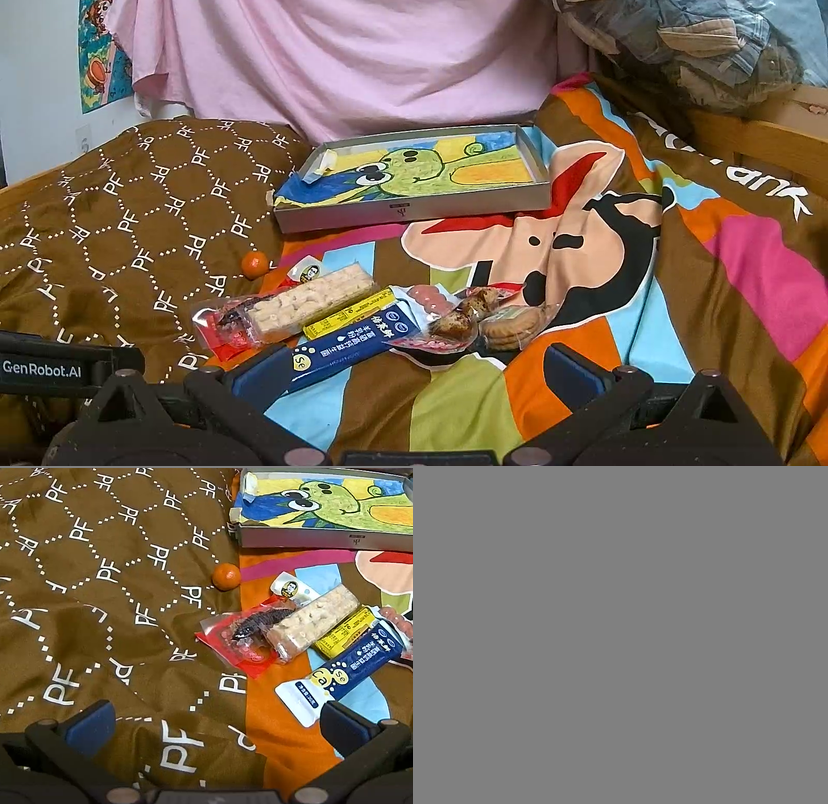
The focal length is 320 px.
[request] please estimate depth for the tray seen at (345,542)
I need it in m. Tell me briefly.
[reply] About 0.408 m.
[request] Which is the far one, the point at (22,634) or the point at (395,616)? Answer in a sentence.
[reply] The point at (395,616) is further.
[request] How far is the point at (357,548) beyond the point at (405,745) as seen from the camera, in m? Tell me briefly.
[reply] Around 0.336 m deeper.
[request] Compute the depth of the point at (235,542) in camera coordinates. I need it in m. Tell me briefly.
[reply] Estimated at 0.463 m.
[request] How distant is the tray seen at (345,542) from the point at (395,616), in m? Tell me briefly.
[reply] ~0.130 m
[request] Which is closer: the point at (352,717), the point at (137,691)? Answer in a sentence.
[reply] I'd say the point at (352,717).
